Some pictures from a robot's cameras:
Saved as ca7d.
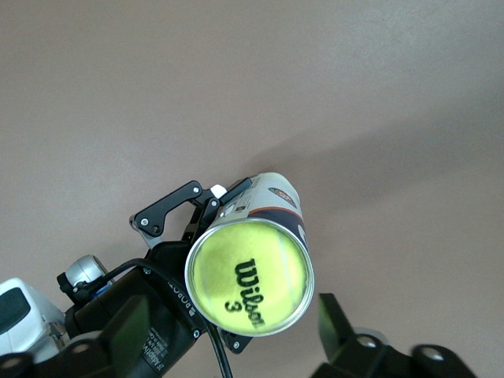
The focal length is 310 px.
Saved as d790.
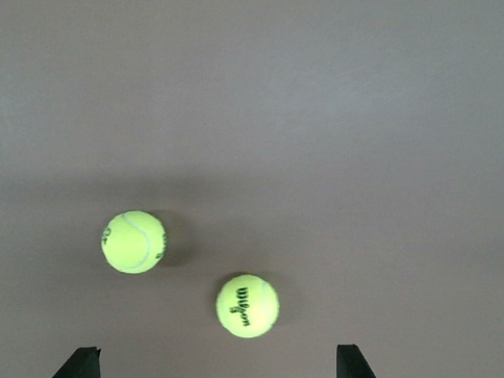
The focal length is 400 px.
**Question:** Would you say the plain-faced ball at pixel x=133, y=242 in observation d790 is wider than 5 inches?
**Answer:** nope

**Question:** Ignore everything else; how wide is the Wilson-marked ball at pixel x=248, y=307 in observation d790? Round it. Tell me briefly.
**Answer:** I'd say 3 inches.

